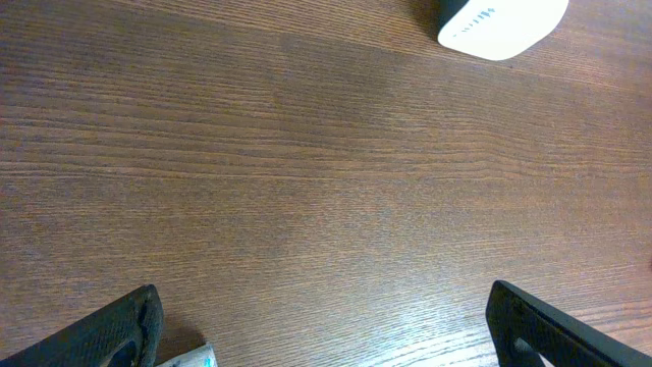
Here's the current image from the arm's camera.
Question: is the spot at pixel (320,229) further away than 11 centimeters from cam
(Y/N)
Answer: Y

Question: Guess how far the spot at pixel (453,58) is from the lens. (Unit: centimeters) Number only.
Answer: 29.6

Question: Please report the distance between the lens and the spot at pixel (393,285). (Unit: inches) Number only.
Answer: 10.0

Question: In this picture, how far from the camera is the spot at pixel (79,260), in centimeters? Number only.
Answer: 18.1

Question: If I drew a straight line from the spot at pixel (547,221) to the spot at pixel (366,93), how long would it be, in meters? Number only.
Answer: 0.226

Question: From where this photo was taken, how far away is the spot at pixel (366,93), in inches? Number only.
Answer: 10.2

